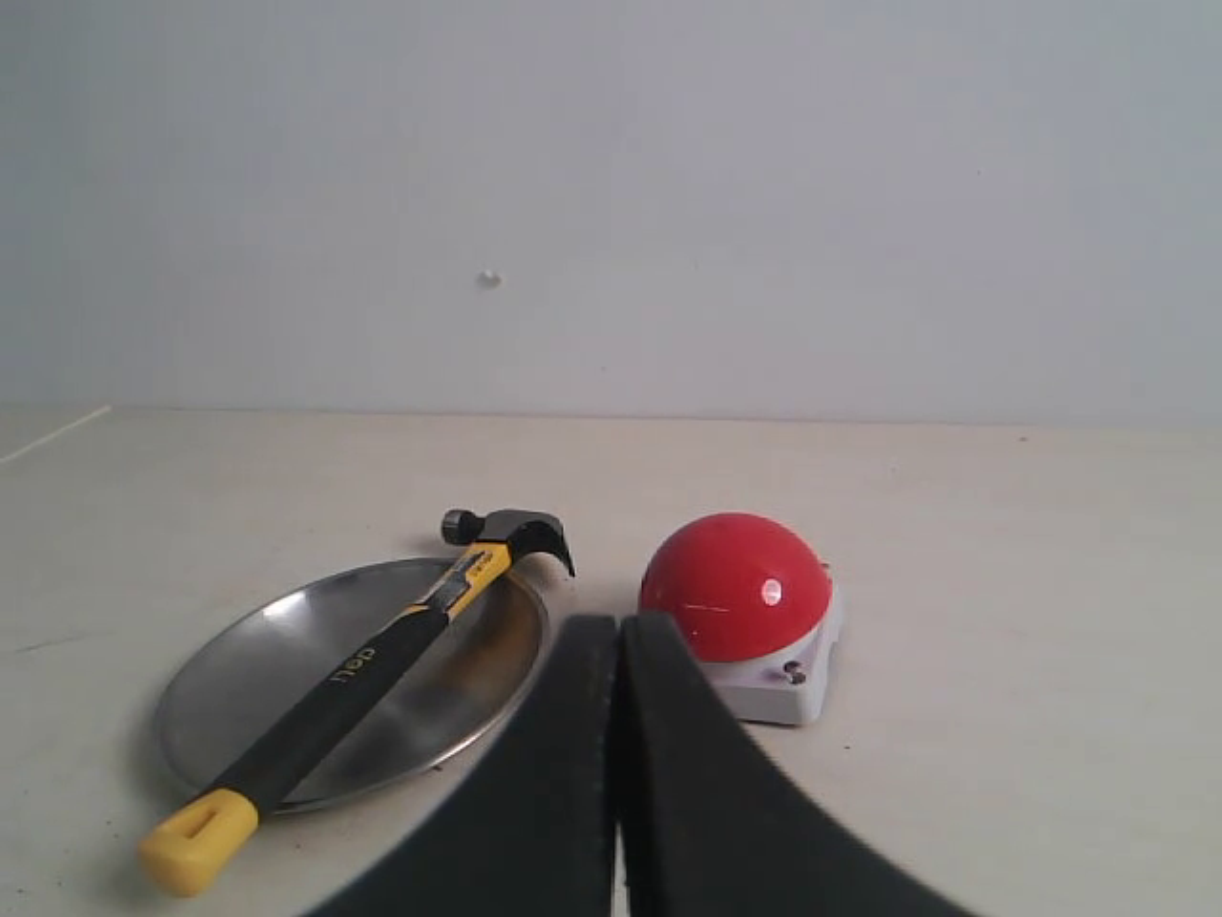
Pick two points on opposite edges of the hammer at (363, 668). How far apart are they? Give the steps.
Real size ≈ 27.9 cm
Edges: (141, 859), (544, 514)
Size in the image = √((544 - 141)² + (859 - 514)²) = 531 px
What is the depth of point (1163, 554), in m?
0.505
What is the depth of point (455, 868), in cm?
6.6
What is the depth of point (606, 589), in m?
0.551
